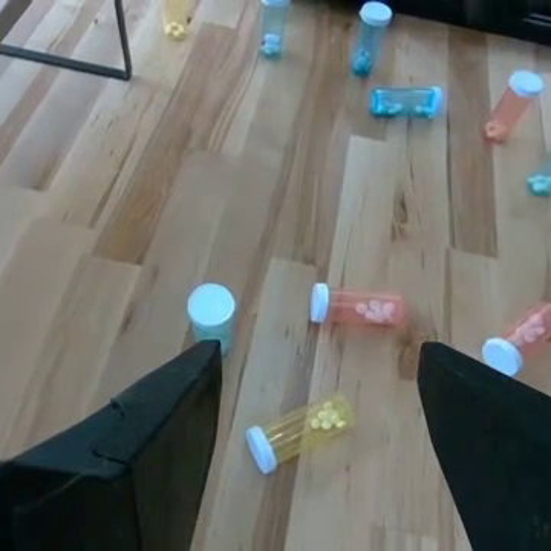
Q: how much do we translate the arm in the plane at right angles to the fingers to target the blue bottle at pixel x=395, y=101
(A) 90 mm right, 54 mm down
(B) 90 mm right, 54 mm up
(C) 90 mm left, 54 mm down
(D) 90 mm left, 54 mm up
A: (B)
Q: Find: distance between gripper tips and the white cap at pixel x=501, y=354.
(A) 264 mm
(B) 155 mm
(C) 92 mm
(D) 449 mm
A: (A)
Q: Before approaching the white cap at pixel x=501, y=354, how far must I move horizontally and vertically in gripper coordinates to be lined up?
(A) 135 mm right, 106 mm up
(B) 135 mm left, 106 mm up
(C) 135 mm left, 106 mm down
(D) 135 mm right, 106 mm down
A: (D)
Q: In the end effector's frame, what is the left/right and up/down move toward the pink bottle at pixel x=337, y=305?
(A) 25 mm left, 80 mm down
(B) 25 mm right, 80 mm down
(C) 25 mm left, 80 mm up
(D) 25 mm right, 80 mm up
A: (B)
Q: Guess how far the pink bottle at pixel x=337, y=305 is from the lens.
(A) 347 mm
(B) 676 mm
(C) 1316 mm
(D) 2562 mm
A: (A)
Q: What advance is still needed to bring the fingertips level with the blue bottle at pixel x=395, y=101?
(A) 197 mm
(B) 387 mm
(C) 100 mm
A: (B)
